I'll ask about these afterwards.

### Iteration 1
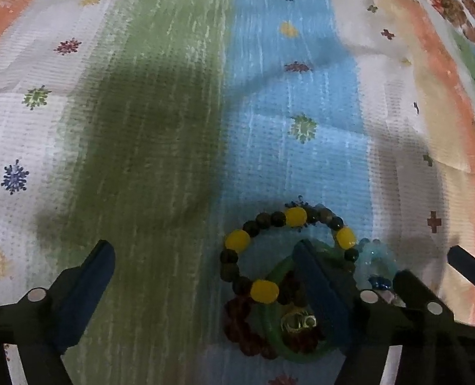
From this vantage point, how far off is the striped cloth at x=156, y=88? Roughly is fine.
about 158 millimetres


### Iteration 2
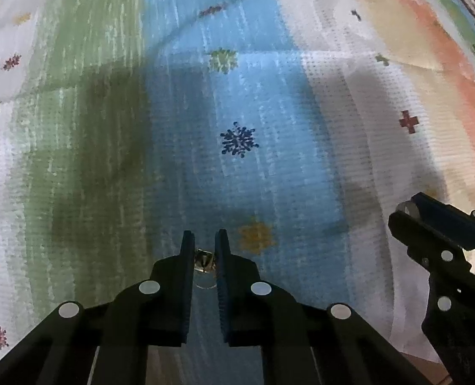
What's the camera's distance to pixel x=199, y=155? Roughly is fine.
about 150 millimetres

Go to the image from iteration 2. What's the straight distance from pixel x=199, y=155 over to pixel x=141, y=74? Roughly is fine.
about 71 millimetres

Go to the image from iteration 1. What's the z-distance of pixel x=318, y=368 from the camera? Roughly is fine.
about 140 millimetres

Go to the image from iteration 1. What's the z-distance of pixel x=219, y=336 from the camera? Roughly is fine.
about 131 millimetres

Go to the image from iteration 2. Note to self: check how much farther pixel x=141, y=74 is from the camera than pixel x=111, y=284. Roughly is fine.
about 27 millimetres

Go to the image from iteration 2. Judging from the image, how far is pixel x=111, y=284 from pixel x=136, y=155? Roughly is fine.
about 77 millimetres

